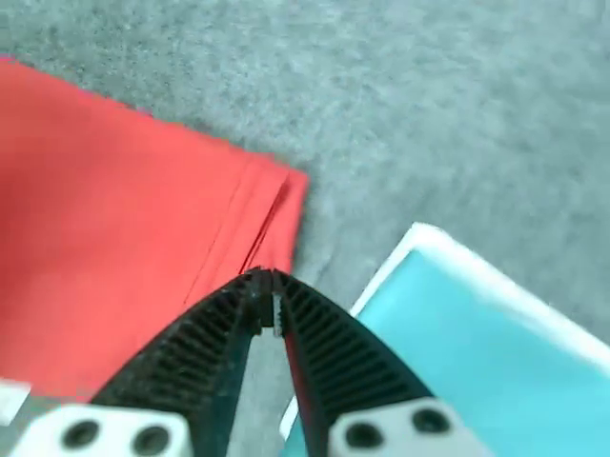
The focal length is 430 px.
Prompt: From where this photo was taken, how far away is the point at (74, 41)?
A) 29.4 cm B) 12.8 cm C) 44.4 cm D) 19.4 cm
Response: D) 19.4 cm

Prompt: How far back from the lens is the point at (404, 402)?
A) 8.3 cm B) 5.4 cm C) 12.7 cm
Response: A) 8.3 cm

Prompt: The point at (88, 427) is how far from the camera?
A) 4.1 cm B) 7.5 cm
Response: B) 7.5 cm

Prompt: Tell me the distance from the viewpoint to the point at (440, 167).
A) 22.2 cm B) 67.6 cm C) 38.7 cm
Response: A) 22.2 cm

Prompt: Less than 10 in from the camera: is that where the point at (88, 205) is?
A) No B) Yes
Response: B) Yes

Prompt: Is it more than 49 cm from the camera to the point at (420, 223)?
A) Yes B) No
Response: B) No

